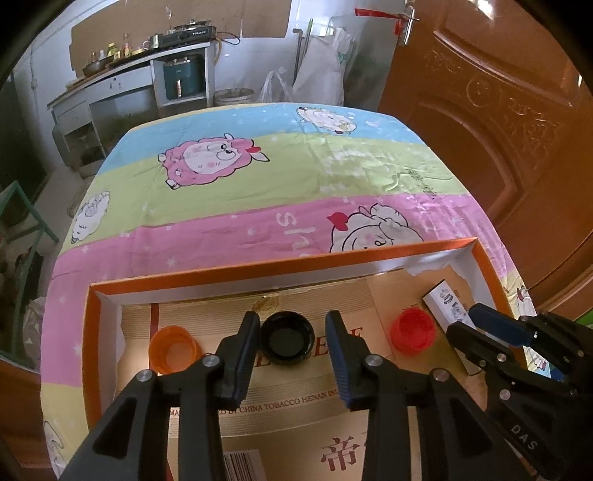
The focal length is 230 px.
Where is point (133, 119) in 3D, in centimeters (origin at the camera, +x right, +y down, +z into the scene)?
(-115.9, -100.2, 109.3)

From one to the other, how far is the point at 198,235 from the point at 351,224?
12.5 centimetres

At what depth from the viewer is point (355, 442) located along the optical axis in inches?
3.62

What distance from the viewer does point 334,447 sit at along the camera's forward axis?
0.295ft

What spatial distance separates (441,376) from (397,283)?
3.93 inches

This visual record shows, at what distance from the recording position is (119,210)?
17.4 centimetres

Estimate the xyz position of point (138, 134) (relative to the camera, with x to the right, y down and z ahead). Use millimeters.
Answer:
(-254, -204, 264)

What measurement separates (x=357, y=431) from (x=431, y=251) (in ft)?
0.442

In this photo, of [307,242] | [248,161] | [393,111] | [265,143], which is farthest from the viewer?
[393,111]

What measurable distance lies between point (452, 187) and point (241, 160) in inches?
11.21

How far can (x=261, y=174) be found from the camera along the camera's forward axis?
212mm

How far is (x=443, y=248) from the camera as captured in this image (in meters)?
0.153

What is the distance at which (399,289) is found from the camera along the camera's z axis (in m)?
0.154

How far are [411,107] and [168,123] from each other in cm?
72.7

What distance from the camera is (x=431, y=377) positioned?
64mm

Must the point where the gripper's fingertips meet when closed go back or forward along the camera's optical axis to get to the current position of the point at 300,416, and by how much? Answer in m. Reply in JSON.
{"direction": "back", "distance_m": 0.030}

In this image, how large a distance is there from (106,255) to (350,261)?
195 millimetres

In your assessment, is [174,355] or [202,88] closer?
[174,355]

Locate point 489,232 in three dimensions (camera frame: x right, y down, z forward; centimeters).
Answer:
(26.0, -3.5, 21.8)

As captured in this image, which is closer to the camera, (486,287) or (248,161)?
(486,287)

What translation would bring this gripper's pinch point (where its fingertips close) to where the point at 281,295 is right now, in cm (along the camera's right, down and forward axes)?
(-0.8, -1.2, 1.2)

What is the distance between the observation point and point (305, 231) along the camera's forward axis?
177mm

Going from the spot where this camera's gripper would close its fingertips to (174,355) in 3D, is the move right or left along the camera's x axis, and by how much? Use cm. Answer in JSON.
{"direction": "left", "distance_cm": 7.0}

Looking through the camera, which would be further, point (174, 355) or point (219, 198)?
point (219, 198)

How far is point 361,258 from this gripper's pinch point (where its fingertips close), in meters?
0.055

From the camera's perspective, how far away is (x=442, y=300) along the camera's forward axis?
138 mm

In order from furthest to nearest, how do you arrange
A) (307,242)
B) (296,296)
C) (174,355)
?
(307,242) > (296,296) > (174,355)
